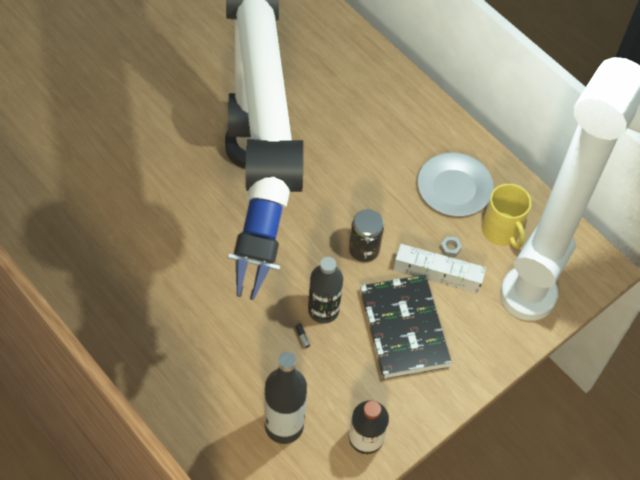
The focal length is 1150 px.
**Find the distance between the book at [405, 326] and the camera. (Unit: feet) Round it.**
8 feet.

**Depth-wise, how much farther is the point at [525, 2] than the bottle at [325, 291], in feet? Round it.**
5 feet.

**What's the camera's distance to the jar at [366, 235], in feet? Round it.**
8 feet.

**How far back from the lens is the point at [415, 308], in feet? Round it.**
8 feet.

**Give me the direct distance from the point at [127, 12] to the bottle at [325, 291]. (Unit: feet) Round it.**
3 feet.

